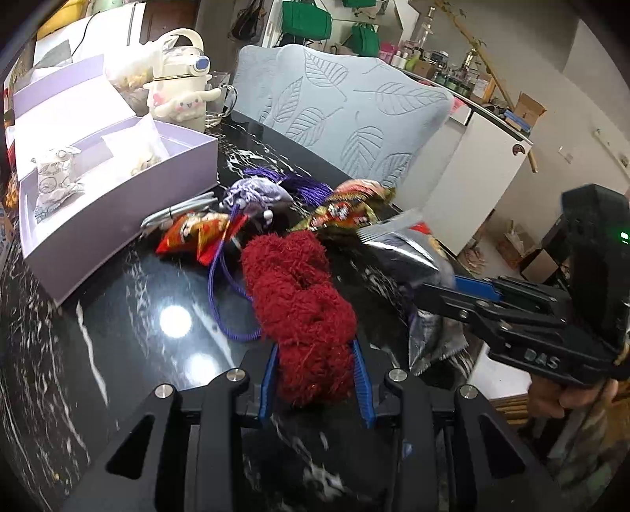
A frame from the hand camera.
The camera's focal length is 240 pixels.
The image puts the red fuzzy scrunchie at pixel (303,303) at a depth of 10 cm.
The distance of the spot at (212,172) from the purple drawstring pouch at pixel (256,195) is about 9 cm.
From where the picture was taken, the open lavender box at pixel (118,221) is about 15 cm away.
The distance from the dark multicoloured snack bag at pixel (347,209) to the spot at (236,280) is 11 cm.
